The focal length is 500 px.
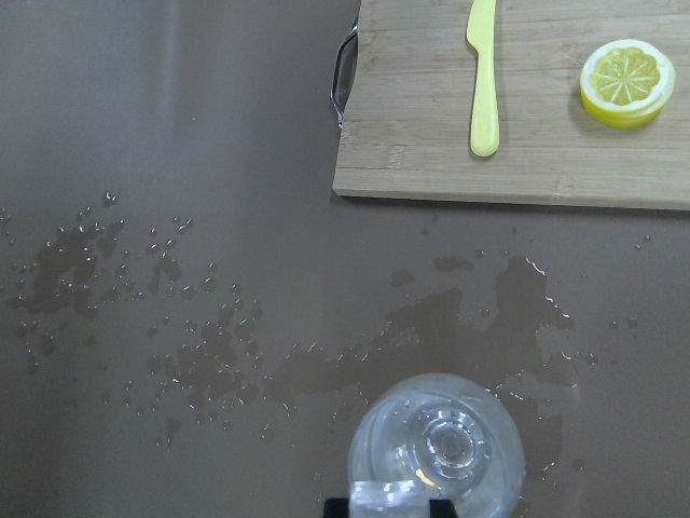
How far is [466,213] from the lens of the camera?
411 mm

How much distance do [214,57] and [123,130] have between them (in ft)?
0.41

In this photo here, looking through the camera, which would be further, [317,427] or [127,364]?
[127,364]

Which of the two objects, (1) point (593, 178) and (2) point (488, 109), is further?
(2) point (488, 109)

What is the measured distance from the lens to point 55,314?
1.678ft

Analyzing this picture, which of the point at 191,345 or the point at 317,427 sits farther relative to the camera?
the point at 191,345

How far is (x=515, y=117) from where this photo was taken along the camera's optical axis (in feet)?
1.31

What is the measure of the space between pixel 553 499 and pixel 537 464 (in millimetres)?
24

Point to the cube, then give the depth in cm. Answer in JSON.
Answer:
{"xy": [389, 500], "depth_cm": 14.6}

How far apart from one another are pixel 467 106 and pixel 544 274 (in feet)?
0.50

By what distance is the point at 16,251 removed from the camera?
1.796 feet

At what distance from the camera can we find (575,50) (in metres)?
0.40

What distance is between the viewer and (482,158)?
1.313 feet

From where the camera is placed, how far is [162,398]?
1.488 ft

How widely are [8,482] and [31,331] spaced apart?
0.15 m

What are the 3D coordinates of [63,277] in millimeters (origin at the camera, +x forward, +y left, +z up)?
(520, 296, -21)

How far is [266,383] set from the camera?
0.43m

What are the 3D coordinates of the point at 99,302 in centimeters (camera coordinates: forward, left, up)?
(49.9, 24.7, -4.5)
